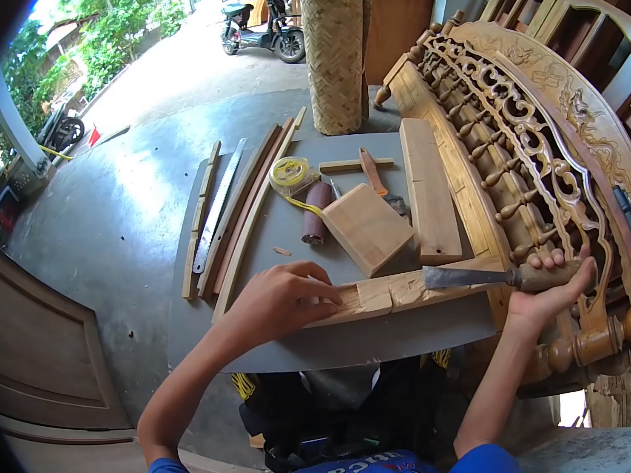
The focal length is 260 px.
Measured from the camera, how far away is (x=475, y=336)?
0.893 feet

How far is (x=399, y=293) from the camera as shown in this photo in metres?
0.281

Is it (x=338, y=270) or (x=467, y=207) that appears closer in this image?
(x=338, y=270)

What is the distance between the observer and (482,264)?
0.276 metres

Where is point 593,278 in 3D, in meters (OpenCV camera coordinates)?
(0.287, 0.042, 0.152)

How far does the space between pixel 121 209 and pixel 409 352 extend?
5.058 feet

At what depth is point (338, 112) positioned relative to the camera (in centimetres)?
109.6

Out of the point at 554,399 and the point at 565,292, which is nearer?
the point at 565,292

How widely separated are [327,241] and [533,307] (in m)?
0.274

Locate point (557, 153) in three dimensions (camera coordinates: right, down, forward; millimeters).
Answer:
(544, -208, 386)

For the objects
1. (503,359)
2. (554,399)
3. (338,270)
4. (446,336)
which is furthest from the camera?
(554,399)

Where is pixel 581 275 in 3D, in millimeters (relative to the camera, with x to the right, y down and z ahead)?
(263, 37, 156)

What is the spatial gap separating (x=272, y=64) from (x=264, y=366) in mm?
2736

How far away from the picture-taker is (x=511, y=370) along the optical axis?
0.208m

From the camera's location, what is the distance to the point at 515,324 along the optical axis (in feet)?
0.688

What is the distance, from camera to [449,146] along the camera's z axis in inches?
27.53

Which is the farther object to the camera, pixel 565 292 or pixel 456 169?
pixel 456 169

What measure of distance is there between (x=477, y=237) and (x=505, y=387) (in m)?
0.434

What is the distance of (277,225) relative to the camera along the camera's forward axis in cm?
39.3

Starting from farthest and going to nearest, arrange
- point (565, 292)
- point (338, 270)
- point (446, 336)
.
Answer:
point (338, 270), point (446, 336), point (565, 292)

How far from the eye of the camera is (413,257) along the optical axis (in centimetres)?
34.1

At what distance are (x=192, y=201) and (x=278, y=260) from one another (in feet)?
0.685

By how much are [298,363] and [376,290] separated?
129 millimetres
